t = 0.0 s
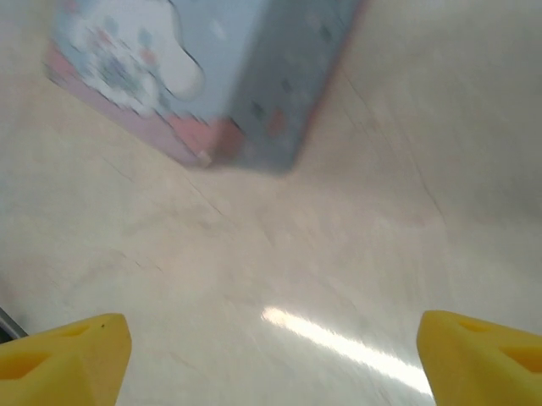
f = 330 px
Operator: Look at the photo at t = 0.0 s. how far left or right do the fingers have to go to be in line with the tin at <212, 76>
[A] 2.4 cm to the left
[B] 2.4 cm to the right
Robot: [A] 2.4 cm to the left
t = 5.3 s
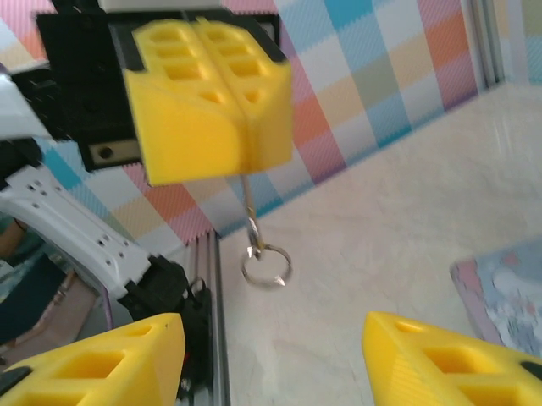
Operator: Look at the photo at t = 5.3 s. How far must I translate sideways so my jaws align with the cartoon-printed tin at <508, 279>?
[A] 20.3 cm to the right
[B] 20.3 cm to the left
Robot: [A] 20.3 cm to the right
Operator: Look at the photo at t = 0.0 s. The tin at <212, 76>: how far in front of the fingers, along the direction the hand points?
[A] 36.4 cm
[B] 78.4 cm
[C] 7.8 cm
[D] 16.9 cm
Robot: [C] 7.8 cm
